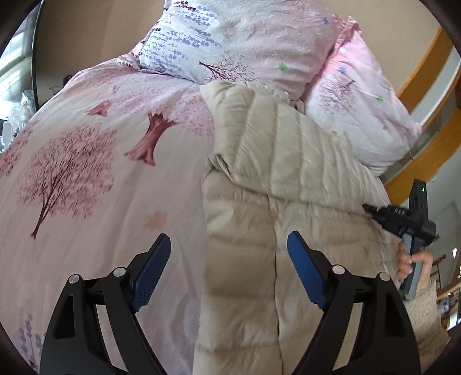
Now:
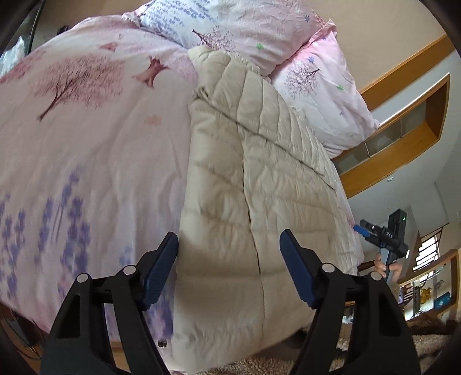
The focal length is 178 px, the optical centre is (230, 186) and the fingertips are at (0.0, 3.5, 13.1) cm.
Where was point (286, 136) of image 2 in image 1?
[333, 190]
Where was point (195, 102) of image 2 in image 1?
[209, 180]
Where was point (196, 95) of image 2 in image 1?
[212, 166]
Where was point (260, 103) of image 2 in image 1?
[299, 155]
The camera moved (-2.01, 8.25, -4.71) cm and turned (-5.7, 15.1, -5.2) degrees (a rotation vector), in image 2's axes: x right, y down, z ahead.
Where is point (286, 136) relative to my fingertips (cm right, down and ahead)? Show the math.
Same point in image 1: (333, 190)
Lens distortion: too large to triangulate
Estimated depth ≈ 31.3 cm
Right of the camera ≈ 10.6 cm
Down from the camera ≈ -9.4 cm
From the fingertips = (right, down, depth) - fingertips = (10.6, -9.4, 31.3) - (0.0, 3.5, 13.1) = (10.6, -12.9, 18.2) cm
Between the fingers? no
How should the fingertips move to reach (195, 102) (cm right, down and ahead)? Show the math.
Same point in image 1: (209, 180)
Lens distortion: too large to triangulate
Estimated depth ≈ 20.7 cm
Right of the camera ≈ -4.4 cm
Down from the camera ≈ -10.8 cm
From the fingertips = (right, down, depth) - fingertips = (-4.4, -10.8, 20.7) - (0.0, 3.5, 13.1) = (-4.4, -14.3, 7.6) cm
Between the fingers? no
